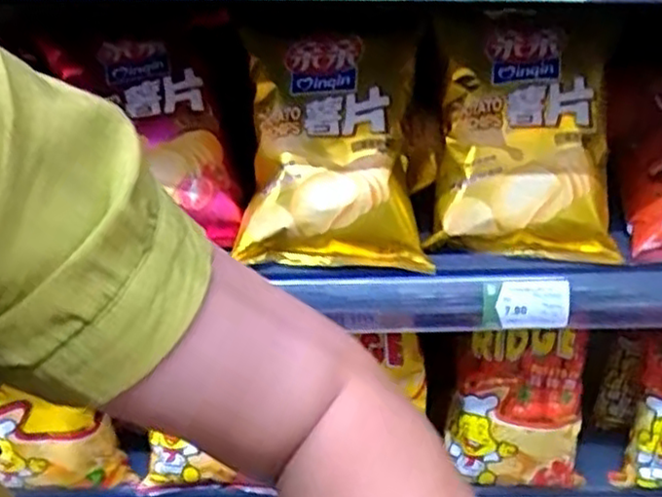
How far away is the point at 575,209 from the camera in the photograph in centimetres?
57.6

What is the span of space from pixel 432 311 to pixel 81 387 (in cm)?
40.1

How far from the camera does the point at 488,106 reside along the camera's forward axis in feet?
1.88

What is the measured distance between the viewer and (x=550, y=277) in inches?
23.04

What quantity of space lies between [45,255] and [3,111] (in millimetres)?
44

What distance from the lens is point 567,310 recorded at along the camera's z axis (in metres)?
0.58

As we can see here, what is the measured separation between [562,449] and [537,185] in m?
0.32

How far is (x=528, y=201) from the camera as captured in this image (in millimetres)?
562

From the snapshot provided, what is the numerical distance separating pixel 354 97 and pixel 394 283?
157mm

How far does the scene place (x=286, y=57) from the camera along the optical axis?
58.9 centimetres

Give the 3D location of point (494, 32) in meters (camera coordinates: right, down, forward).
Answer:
(0.136, -0.179, 0.586)

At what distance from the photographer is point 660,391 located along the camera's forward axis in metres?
0.72

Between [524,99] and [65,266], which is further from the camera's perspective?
[524,99]

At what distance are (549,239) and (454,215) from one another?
0.273ft

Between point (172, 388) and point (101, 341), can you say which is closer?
point (101, 341)

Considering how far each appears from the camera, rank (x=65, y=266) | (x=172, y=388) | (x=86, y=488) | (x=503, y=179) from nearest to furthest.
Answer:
(x=65, y=266)
(x=172, y=388)
(x=503, y=179)
(x=86, y=488)

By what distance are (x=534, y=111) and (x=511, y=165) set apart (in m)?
0.05

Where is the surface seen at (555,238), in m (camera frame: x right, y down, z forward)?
(0.186, -0.008, 0.585)

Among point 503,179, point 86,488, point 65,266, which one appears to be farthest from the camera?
point 86,488

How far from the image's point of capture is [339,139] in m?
0.57

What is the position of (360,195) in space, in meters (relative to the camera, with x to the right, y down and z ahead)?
(0.024, -0.042, 0.562)

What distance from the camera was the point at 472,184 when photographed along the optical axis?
1.873 ft

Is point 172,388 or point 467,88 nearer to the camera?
point 172,388
